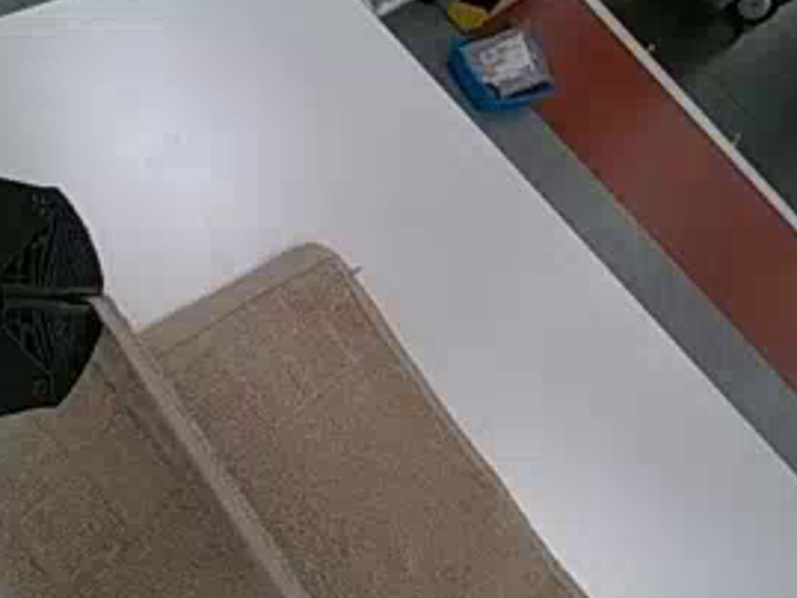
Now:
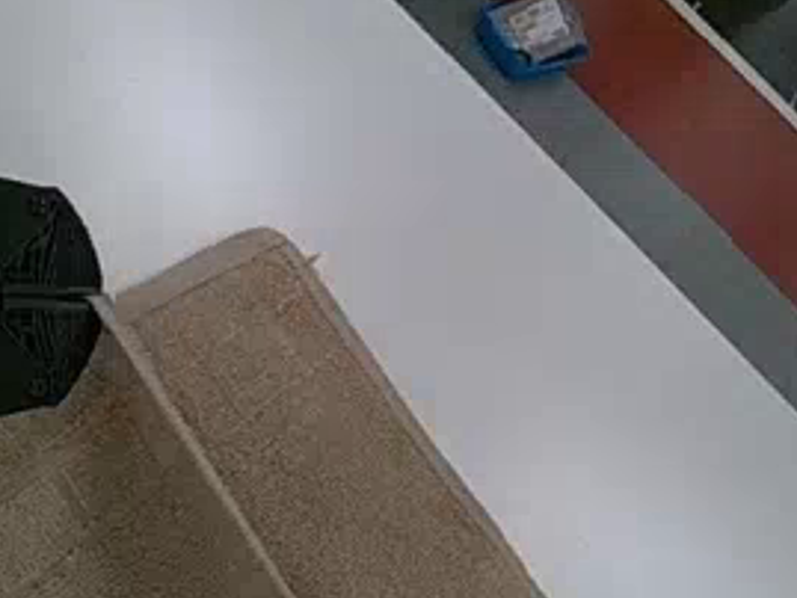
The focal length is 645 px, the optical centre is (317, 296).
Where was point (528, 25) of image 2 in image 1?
[497, 61]
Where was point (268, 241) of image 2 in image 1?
[320, 254]
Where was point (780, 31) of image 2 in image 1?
[724, 76]
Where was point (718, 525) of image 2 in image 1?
[677, 500]
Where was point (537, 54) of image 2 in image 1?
[505, 89]
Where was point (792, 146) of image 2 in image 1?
[735, 182]
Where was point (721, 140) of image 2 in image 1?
[672, 175]
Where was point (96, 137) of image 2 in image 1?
[181, 165]
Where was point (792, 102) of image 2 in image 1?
[734, 141]
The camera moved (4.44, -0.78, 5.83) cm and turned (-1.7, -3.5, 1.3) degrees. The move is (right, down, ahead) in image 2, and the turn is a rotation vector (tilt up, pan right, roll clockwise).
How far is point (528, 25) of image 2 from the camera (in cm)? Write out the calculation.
Match in image 1: (497, 61)
Lens distortion: small
With the camera's turn undone = (497, 61) rotated by (1.7, 3.5, -1.3) degrees = (537, 30)
Disparity in x = 537 - 528 = 9 px, too small to triangulate
Estimated depth ≈ 173.8 cm
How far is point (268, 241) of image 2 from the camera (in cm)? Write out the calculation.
Match in image 1: (320, 254)
Lens distortion: small
With the camera's turn undone = (320, 254) rotated by (1.7, 3.5, -1.3) degrees = (358, 234)
Disparity in x = 358 - 268 = 90 px
Pixels from centre = 358 - 317 = 41 px
Depth = (focal length · move right - pixels from centre · move ahead) / disparity = (645 · 4.44 - 41 · 5.83) / 90 = (2863.8 - 239.03) / 90 = 2624.77 / 90 = 29.2 cm
